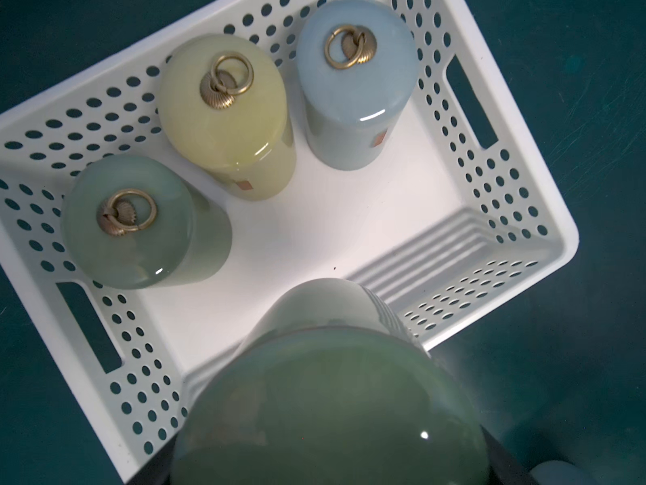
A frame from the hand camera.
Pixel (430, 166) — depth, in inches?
10.3 in
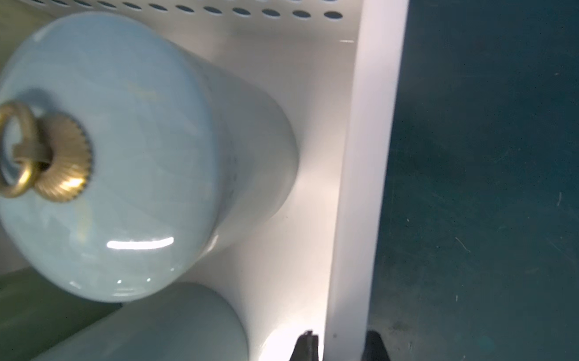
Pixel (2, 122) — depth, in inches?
3.3 in
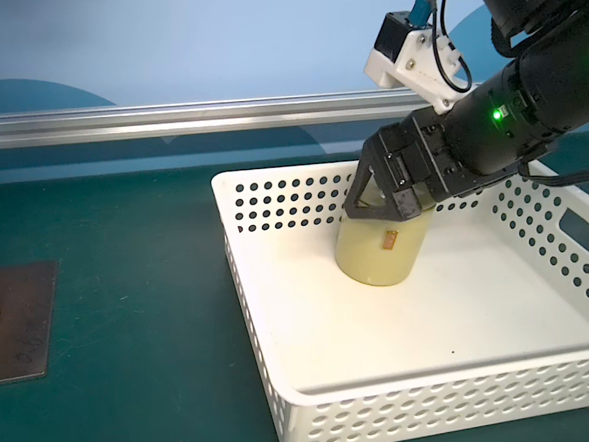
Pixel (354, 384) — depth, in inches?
12.9 in
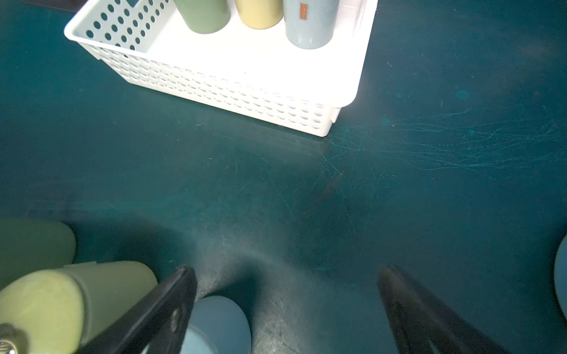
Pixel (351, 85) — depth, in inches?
8.0 in
